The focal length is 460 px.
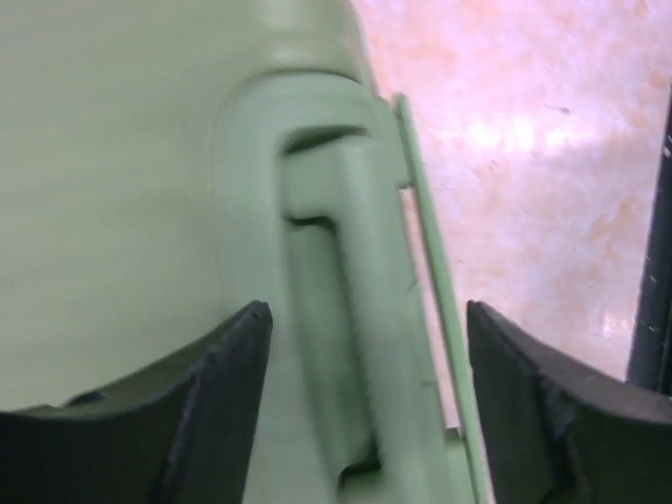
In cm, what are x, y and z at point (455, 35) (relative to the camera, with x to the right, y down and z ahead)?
(10.6, -19.2, 39.3)

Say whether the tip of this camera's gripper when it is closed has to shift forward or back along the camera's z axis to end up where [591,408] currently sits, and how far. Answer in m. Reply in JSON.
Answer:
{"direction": "back", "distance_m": 0.086}

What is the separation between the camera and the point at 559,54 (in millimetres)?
379

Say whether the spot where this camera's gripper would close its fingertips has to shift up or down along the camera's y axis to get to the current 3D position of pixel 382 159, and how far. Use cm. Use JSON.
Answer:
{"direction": "up", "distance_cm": 5.6}

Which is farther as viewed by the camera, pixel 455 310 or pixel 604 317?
pixel 604 317

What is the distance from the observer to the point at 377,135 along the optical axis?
19.1 centimetres

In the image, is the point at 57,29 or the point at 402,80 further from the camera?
the point at 402,80

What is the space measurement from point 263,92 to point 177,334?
98 mm

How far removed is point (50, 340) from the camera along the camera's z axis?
0.620 feet

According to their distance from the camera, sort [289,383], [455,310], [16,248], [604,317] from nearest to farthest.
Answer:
[289,383], [16,248], [455,310], [604,317]

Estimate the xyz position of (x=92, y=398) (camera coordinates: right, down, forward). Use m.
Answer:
(-0.039, 0.024, 0.075)

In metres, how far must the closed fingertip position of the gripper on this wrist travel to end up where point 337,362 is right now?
0.035

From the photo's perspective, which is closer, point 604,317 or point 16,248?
point 16,248

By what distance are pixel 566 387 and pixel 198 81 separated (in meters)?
0.165

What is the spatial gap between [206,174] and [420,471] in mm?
141

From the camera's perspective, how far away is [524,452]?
0.090 meters

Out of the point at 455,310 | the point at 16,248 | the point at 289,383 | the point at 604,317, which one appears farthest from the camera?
the point at 604,317

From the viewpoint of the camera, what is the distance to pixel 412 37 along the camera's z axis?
39.9 centimetres

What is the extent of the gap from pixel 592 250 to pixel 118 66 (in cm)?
37.3

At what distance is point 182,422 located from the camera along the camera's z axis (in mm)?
79

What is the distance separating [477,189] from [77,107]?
308mm

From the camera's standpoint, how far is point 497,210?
391 millimetres

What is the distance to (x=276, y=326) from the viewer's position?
0.543 feet

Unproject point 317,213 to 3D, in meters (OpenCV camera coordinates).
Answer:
(-0.007, -0.015, 0.174)

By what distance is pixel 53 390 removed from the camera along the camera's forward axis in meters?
0.189

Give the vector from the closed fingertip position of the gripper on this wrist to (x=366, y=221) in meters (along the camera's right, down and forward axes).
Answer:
(0.001, -0.031, 0.021)

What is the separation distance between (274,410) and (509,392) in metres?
0.095
